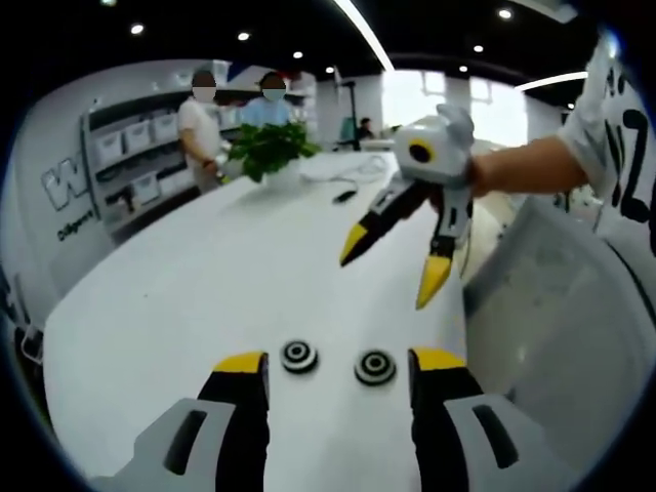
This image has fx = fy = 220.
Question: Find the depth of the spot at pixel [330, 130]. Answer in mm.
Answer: 4603 millimetres.

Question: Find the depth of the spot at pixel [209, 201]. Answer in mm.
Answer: 919 millimetres.

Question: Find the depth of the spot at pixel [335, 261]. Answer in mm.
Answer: 407 millimetres.

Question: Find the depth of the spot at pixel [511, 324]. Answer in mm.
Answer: 207 millimetres.

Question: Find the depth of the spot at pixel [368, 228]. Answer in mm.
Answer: 231 millimetres.

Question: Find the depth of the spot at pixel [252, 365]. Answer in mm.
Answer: 87 millimetres.

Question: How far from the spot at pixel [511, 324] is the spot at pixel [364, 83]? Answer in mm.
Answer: 5761 millimetres.

